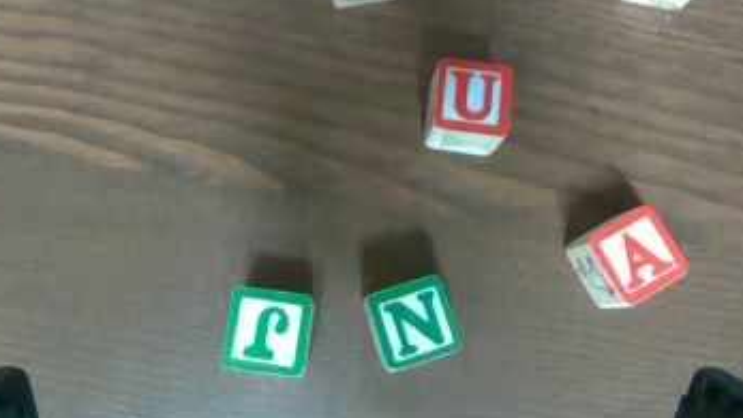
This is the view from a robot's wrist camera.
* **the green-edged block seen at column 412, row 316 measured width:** 30mm
